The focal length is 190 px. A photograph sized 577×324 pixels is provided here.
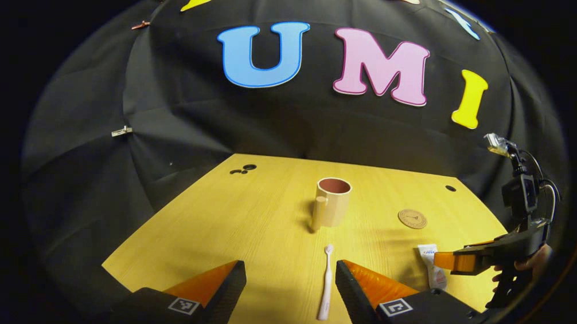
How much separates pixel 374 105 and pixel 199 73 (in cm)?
67.5

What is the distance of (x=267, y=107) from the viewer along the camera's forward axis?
0.66 meters

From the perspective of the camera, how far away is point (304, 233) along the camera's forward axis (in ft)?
1.14

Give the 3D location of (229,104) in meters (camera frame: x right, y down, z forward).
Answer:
(-0.230, -0.264, 0.672)

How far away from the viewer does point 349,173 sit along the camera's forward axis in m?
0.63

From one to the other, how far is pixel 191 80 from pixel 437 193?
3.532 ft

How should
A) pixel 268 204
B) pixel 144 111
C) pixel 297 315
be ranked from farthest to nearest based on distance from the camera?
pixel 144 111, pixel 268 204, pixel 297 315

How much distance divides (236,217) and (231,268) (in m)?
0.30

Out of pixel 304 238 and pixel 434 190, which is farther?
pixel 434 190

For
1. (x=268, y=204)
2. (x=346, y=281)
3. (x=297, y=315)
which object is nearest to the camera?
(x=346, y=281)

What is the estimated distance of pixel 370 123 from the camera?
0.60m

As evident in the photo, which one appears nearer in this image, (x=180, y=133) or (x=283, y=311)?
(x=283, y=311)

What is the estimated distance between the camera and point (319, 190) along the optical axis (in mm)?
354

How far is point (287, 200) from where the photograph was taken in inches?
18.30

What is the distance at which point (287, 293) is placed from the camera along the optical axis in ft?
0.69

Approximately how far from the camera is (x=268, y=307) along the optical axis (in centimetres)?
18.3

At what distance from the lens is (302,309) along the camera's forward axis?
7.10 inches

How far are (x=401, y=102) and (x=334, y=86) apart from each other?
239 mm

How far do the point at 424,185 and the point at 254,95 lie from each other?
29.36 inches

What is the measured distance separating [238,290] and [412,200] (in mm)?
559

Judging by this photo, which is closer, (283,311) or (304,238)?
(283,311)

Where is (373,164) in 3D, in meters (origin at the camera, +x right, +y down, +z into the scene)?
(0.333, 0.004, 0.672)

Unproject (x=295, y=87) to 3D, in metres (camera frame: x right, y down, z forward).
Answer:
(0.023, -0.298, 0.594)
